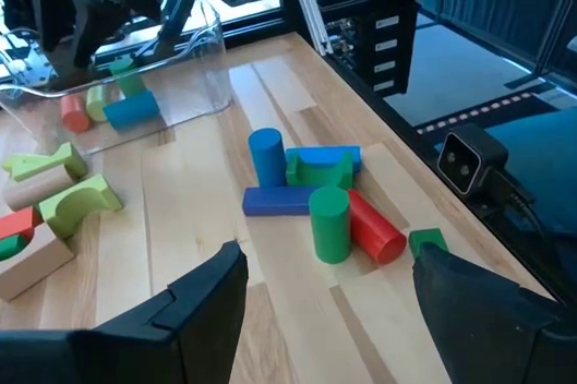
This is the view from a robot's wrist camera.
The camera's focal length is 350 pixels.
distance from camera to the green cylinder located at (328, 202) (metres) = 0.248
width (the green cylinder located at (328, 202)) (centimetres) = 2.6
